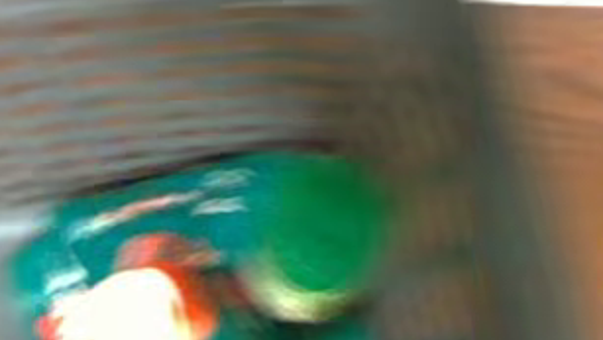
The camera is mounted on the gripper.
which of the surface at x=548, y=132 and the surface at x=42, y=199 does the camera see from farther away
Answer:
The surface at x=548, y=132.
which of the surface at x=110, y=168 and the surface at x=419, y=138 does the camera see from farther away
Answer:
The surface at x=110, y=168.
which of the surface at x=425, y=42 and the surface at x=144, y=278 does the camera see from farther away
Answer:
The surface at x=144, y=278.
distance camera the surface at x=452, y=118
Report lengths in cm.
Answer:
24.0cm.
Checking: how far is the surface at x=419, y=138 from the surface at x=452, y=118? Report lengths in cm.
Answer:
3.2cm.
